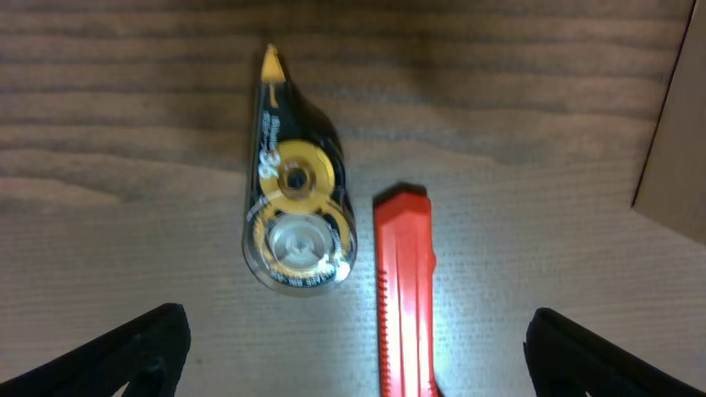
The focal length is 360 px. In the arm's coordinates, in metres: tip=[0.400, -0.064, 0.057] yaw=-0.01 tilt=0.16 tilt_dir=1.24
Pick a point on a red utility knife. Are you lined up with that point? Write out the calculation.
Red utility knife: pixel (403, 214)
Going straight down, the gripper lands at: (346, 238)
Error right in the picture ≈ 0.023 m
Error up in the picture ≈ 0.010 m
Picture right, in the arm's axes = (cos(yaw), sin(yaw)) = (cos(-0.01), sin(-0.01)) = (1.000, -0.010)
Picture up, in the arm's axes = (-sin(yaw), cos(yaw)) = (0.010, 1.000)
Move = error right × picture right + error up × picture up = 0.023 × (1.000, -0.010) + 0.010 × (0.010, 1.000) = (0.023, 0.010) m
Goal = tip + move = (0.400, -0.064) + (0.023, 0.010) = (0.423, -0.054) m
Length of the move = √(0.023² + 0.010²) = 0.025 m
Lined up (within 0.02 m)? 0.025 ≥ 0.02, so no
